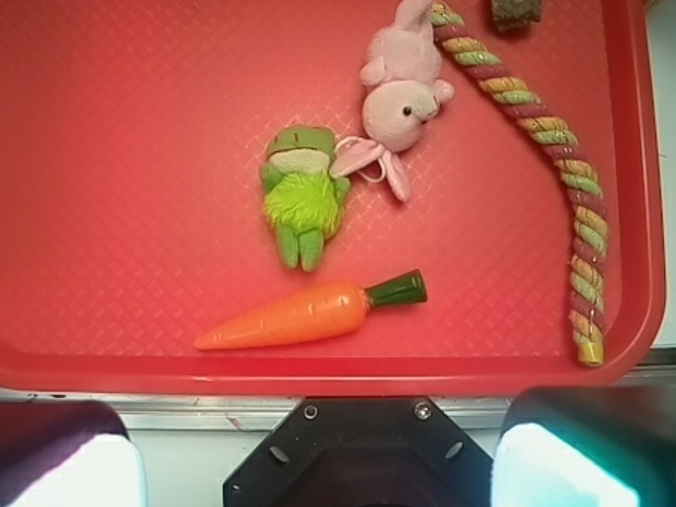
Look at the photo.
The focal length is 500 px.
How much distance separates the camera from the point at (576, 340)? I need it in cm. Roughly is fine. 27 cm
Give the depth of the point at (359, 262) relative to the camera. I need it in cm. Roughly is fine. 28 cm
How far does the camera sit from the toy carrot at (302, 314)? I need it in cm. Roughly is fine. 26 cm
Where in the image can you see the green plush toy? (305, 190)
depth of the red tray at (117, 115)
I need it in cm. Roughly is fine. 28 cm
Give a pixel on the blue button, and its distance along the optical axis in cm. I can't see the blue button here.
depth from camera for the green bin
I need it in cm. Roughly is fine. I don't see the green bin anywhere in the frame.
